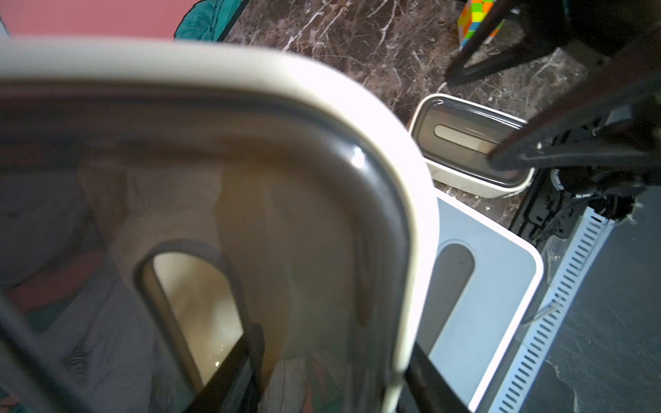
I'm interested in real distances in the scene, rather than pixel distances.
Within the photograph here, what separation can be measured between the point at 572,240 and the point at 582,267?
0.04 m

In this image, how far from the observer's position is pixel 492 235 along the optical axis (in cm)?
19.7

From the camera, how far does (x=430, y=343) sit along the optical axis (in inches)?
7.62

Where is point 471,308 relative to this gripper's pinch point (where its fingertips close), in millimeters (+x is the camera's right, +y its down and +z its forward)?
(122, 34, 97)

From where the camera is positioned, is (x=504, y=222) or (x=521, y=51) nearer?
(x=521, y=51)

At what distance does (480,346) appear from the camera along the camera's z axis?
0.614 ft

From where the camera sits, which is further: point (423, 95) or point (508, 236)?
point (423, 95)

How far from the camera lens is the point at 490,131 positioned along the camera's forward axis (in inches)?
15.00

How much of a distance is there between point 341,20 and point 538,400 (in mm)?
760

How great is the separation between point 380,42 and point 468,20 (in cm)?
16.5

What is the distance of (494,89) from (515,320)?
437 mm

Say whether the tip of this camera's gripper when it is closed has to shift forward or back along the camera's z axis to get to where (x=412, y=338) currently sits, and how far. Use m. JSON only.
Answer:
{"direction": "back", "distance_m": 0.032}

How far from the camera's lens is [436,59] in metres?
0.48

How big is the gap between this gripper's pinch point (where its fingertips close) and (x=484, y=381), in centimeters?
17.6

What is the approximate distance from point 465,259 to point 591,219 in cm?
39.7

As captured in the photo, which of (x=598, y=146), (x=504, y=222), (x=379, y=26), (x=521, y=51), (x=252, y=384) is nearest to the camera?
(x=252, y=384)

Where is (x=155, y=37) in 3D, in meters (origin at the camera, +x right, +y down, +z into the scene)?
(-0.327, -0.293, 0.445)

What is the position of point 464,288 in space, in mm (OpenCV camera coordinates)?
(118, 70, 195)

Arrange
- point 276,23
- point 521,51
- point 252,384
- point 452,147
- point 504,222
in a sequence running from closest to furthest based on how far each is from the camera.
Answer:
point 252,384
point 521,51
point 452,147
point 504,222
point 276,23

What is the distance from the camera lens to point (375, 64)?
19.48 inches

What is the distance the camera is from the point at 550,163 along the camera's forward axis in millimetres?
126

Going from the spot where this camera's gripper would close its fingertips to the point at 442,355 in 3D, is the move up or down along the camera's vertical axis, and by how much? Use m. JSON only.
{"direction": "down", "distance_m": 0.069}

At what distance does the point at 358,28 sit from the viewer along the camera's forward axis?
51.3cm

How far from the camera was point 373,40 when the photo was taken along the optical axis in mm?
504

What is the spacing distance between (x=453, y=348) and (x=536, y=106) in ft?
1.58

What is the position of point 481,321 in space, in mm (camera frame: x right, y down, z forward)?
(129, 94, 190)

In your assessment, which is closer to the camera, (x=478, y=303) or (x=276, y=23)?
(x=478, y=303)
